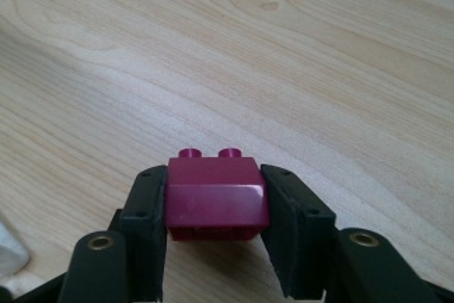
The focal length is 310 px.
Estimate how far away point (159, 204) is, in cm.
7.7
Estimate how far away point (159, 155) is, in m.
0.13
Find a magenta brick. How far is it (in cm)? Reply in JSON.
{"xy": [213, 198], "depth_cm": 8.4}
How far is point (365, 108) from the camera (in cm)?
13.6
